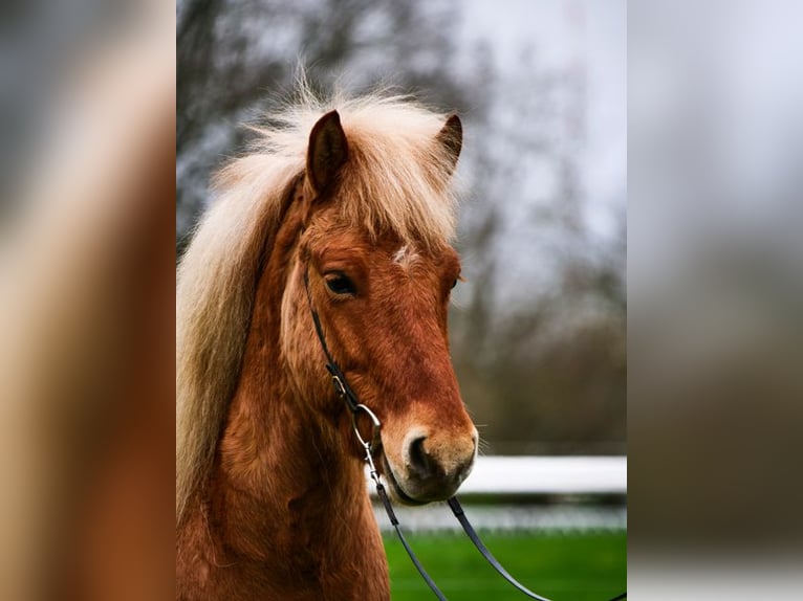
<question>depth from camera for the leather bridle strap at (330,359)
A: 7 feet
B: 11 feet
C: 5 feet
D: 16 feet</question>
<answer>C</answer>
